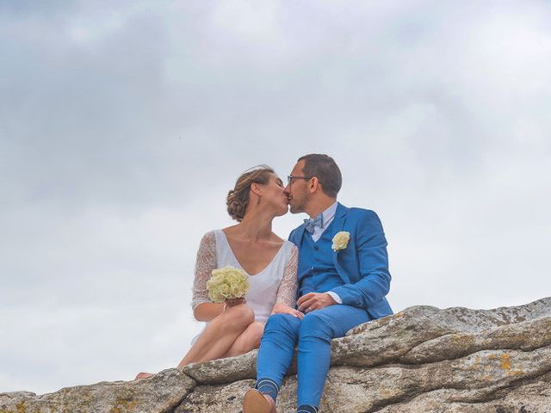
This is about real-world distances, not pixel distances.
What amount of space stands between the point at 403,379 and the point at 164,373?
7.38 feet

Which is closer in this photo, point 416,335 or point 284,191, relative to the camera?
point 416,335

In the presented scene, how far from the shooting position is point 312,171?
31.5ft

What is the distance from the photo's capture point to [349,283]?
346 inches

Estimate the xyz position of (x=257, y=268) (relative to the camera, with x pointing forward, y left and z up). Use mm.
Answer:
(9531, 187, -660)

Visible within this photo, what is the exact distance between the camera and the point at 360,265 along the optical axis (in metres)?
8.88

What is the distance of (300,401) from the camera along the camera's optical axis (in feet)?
24.0

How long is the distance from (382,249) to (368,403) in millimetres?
1801

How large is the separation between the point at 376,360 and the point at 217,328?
1.59 metres

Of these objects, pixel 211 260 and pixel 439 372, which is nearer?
pixel 439 372

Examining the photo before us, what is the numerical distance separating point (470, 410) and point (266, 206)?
3.48m

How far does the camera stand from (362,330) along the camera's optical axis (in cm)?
810

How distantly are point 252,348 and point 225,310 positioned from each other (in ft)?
1.44

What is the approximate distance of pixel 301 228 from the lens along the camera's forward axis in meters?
9.72

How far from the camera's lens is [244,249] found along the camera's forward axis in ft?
31.9

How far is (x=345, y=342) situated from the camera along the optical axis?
7.94 m

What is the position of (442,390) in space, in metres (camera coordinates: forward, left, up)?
(7.54, -1.40, -1.54)

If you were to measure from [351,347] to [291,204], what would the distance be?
223cm

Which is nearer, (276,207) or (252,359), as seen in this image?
(252,359)

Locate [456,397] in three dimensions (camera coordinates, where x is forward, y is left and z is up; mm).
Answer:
(7426, -1492, -1570)

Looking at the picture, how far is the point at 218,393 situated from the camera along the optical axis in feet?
26.8
